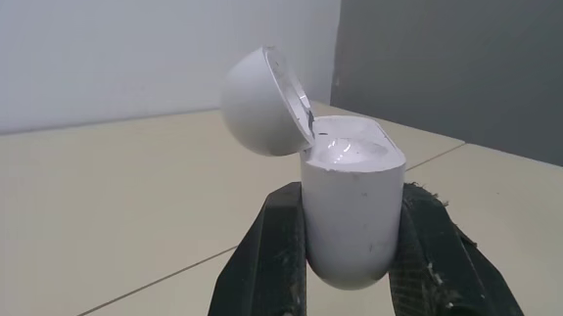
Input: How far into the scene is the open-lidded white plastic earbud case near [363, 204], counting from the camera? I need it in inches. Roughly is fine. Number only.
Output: 3
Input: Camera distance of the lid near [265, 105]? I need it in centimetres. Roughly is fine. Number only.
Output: 7
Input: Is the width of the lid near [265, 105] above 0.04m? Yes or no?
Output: no
